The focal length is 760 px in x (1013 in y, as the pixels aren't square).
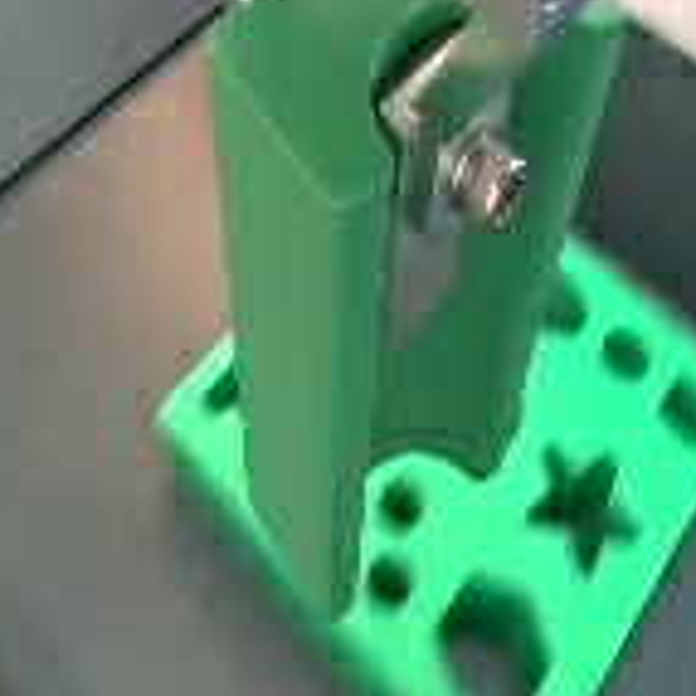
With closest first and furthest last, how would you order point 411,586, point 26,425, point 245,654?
point 411,586, point 245,654, point 26,425

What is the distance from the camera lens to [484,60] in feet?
0.358

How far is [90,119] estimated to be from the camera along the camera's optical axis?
55.9 cm

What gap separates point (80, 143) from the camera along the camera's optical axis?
21.55 inches

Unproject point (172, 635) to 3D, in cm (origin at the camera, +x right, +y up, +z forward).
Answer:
(-9.2, -11.3, 39.0)

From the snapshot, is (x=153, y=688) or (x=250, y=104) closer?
(x=250, y=104)

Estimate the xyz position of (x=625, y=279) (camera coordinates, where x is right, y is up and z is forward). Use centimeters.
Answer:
(18.4, 3.3, 51.3)

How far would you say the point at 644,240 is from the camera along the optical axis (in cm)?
50.5

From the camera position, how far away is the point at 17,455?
43.2 cm

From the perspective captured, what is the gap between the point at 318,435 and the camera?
0.141 meters

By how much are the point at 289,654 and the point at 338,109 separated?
12.39 inches

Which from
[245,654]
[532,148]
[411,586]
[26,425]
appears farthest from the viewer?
[26,425]

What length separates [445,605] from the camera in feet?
1.161

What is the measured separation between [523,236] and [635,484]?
0.270 metres

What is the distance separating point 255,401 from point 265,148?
5.3cm

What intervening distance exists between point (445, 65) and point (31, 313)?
42.5 centimetres

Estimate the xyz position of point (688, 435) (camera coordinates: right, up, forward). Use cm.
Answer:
(19.1, -3.7, 43.1)

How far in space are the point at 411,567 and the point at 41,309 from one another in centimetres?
27.4

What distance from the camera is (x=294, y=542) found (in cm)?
17.5

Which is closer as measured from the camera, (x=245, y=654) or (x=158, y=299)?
(x=245, y=654)

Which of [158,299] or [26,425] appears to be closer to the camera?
[26,425]

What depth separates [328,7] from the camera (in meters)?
0.119

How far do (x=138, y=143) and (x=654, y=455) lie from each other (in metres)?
0.379
